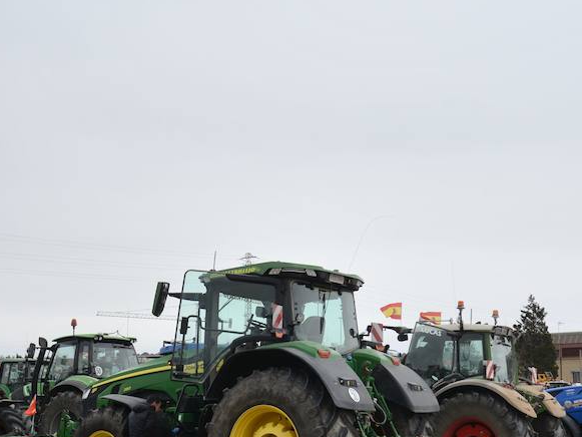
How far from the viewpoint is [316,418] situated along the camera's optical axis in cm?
857

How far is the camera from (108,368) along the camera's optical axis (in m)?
17.8

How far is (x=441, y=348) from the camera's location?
14.9 m

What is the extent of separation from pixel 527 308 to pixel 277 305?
197 feet

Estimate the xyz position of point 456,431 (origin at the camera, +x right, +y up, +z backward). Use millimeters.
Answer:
(2299, -2973, -12378)

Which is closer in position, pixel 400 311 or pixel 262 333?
pixel 262 333

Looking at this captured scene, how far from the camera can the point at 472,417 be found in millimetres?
12066

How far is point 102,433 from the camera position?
1052 centimetres

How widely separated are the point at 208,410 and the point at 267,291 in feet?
4.94

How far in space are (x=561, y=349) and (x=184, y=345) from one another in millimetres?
63145

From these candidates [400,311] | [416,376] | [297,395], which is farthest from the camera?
[400,311]

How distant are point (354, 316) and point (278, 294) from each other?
4.14ft

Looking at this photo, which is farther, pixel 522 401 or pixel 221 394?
pixel 522 401

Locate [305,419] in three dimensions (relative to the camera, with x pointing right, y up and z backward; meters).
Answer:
(0.14, -1.96, -8.63)

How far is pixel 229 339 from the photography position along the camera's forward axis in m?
10.2

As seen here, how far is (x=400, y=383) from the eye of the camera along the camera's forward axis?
9.92m

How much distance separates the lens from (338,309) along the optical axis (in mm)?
10734

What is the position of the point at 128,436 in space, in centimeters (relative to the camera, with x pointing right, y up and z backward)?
(-174, -234, -946)

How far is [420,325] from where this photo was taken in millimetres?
14947

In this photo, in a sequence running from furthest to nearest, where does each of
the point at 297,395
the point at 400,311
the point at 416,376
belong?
the point at 400,311 → the point at 416,376 → the point at 297,395

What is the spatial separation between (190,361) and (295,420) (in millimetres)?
2064

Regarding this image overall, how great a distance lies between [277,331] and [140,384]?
2176mm
